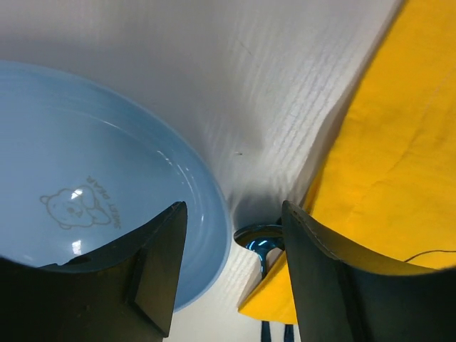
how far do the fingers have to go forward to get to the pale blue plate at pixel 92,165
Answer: 28 millimetres
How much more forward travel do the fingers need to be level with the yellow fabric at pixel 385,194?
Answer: 28 millimetres
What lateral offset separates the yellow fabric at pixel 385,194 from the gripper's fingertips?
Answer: right 103 millimetres
